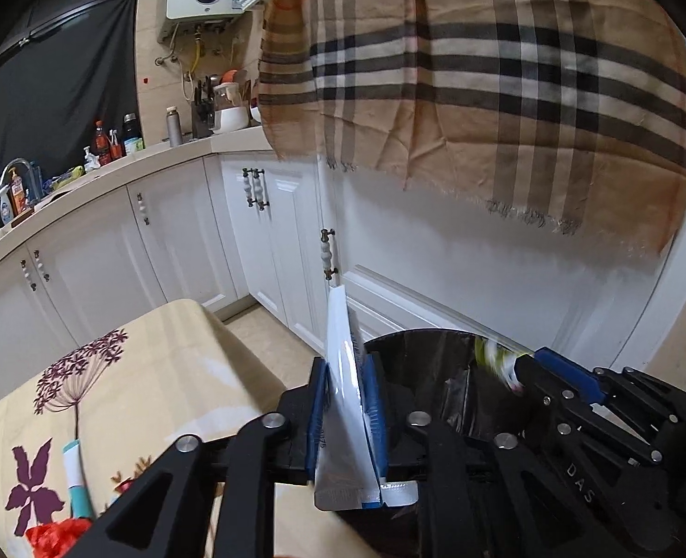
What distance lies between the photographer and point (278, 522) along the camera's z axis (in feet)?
0.374

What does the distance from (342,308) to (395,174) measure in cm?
24.5

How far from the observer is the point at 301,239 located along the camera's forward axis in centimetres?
69.7

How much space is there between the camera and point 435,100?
10.16 inches

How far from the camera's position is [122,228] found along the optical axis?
743 mm

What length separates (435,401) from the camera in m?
0.336

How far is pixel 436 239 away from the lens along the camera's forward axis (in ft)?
1.330

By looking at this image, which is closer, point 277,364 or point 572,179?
point 572,179

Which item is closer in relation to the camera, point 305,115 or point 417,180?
point 417,180

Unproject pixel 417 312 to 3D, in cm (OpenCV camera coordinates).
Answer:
(13.5, 6.0, 50.1)

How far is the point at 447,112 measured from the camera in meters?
0.255

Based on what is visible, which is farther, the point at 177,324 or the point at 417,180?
the point at 417,180

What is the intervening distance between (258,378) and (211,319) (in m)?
0.152

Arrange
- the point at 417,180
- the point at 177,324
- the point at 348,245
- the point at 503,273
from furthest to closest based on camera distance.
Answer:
the point at 348,245, the point at 503,273, the point at 417,180, the point at 177,324

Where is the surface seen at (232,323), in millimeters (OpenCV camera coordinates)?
(-499, 198, 1203)

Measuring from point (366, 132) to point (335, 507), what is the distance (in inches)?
14.98

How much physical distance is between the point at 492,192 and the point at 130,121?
161.2 cm

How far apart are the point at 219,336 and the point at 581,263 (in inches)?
16.23

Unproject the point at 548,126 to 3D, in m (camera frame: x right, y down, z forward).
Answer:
(0.188, -0.145, 0.183)

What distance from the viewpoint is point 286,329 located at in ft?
3.743

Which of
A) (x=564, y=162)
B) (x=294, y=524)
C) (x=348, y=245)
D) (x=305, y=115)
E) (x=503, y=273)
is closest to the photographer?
(x=294, y=524)

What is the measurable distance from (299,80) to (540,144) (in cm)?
38.6

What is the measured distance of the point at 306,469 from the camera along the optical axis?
0.061 meters
